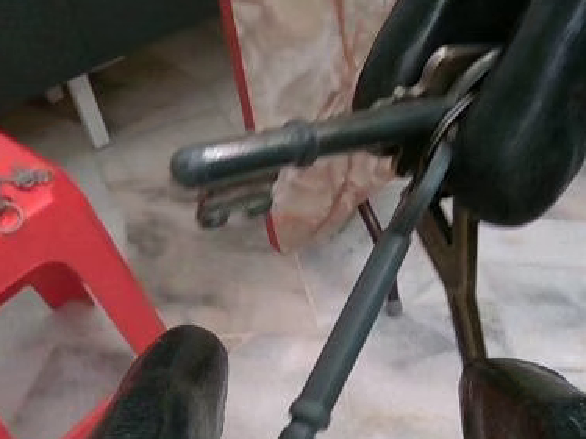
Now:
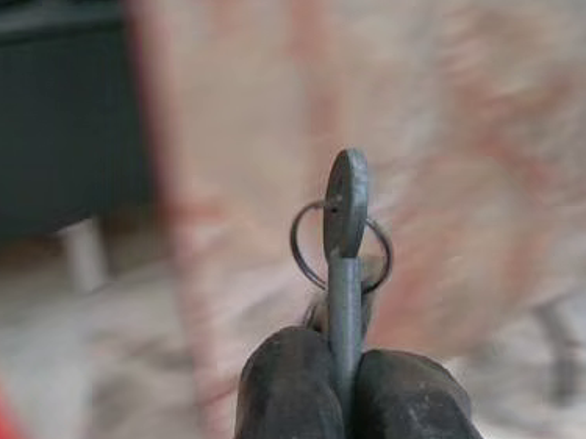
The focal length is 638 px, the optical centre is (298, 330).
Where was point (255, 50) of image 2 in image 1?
out of view
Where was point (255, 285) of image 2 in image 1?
[291, 64]
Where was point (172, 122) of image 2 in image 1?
out of view
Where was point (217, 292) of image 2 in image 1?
[263, 73]
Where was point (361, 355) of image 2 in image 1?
on the gripper
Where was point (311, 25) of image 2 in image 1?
out of view
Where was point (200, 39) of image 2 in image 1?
out of view
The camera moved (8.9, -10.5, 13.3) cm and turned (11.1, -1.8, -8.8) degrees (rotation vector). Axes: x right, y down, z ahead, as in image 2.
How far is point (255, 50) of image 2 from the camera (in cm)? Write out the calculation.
In image 1: out of view, so can't triangulate
Depth ≈ 47.0 cm
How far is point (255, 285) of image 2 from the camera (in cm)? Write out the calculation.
In image 1: (291, 64)
Lens distortion: small
Without the rotation = (291, 64) rotated by (-11.1, 1.8, 8.8) degrees = (340, 203)
Shift in x = 340 - 255 = 85 px
Pixels from centre = 340 - 298 = 42 px
Depth = (focal length · move right - pixels from centre · move ahead) / shift = (638 · 8.9 - 42 · 13.3) / 85 = (5678.2 - 558.6) / 85 = 5119.6 / 85 = 60.2 cm
